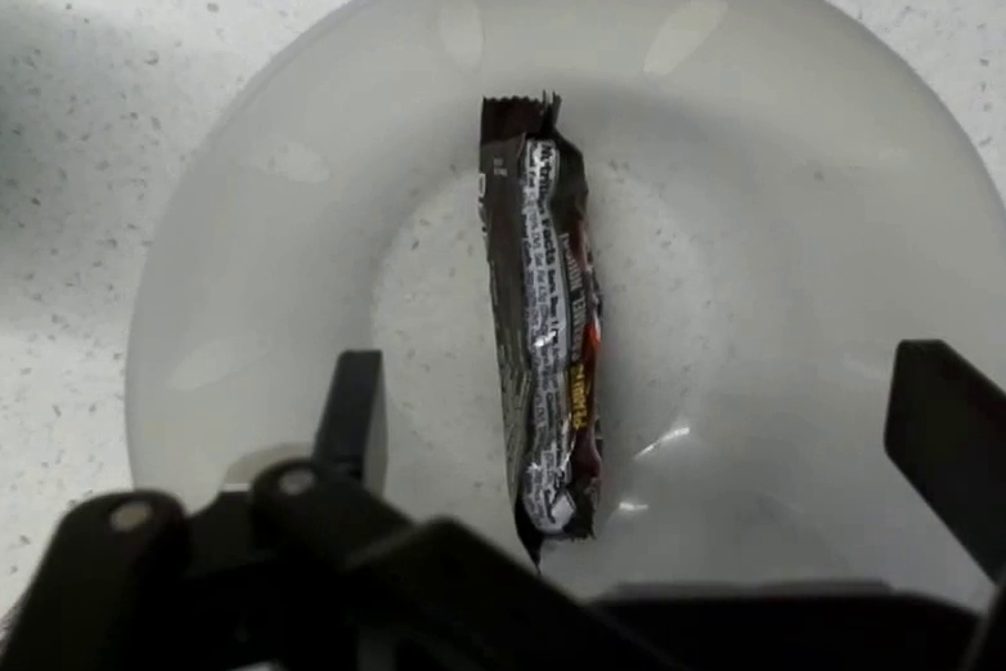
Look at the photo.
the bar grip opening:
2.8 centimeters
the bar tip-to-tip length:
11.7 centimeters
